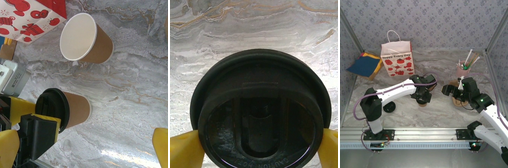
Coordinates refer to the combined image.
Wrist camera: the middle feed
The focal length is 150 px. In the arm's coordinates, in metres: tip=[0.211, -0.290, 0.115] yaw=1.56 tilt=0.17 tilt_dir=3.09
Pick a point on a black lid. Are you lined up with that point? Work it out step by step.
Black lid: pixel (260, 112)
Going straight down, the gripper lands at: (259, 138)
Offset right in the image: about 0.000 m
Offset up in the image: about 0.023 m
Image right, in the arm's axes = (cos(yaw), sin(yaw)) = (cos(1.56), sin(1.56)) = (0.011, 1.000)
Image up, in the arm's axes = (-sin(yaw), cos(yaw)) = (-1.000, 0.011)
Move = offset right * image right + offset up * image up = 0.000 * (0.011, 1.000) + 0.023 * (-1.000, 0.011) = (-0.023, 0.000) m
Goal = tip + move = (0.211, -0.290) + (-0.023, 0.000) = (0.188, -0.290) m
Length of the move = sqrt((-0.023)^2 + 0.000^2) = 0.023 m
Lined up (within 0.02 m)? 0.023 >= 0.02, so no
